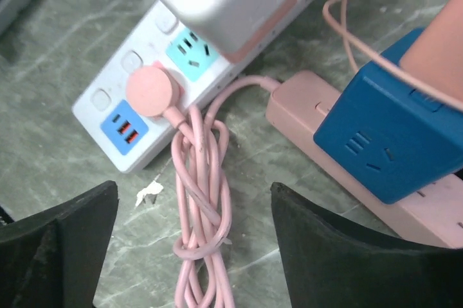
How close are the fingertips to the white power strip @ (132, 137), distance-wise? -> 0.100 metres.
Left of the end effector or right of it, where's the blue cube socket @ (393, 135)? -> Right.
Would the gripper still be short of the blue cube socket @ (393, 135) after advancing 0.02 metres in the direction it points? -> No.
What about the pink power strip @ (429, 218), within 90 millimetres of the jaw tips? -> No.
